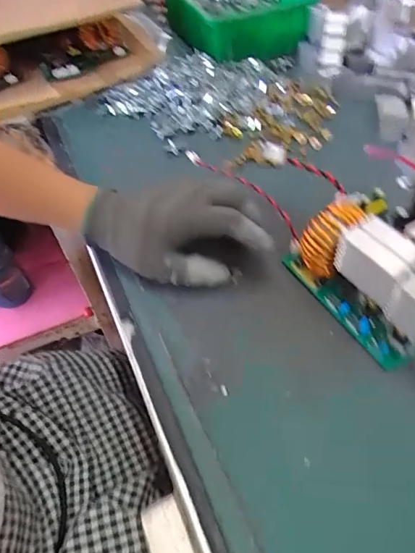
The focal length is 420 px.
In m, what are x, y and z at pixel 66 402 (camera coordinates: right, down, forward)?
(-0.162, 0.146, 0.500)

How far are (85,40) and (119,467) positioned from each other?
559 millimetres

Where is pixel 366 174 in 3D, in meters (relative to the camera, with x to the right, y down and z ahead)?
(0.191, -0.122, 0.485)

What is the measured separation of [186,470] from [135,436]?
10.06 inches

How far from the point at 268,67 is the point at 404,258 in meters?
0.452

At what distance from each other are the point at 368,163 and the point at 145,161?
258 millimetres

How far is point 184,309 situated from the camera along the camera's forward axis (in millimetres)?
340

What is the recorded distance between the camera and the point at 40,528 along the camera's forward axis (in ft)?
1.293

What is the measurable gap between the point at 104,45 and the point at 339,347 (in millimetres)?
531

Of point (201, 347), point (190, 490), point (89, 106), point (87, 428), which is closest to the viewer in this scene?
point (190, 490)

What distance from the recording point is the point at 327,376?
11.41 inches

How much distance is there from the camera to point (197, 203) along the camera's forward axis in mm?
332

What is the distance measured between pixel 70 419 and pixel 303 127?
438 mm

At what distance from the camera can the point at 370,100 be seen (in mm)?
514

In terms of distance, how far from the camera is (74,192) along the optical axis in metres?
0.367

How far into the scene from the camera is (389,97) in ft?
1.633

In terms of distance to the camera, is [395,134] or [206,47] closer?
[395,134]

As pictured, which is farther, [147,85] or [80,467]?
[147,85]

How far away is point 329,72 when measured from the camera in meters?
0.548

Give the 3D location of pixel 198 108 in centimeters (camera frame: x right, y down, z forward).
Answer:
(-1.1, -21.1, 52.6)

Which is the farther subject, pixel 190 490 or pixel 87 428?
pixel 87 428

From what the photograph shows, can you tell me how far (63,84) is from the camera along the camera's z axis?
1.865ft

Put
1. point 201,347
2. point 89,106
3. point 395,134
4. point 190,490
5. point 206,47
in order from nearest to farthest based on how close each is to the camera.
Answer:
point 190,490 < point 201,347 < point 395,134 < point 89,106 < point 206,47
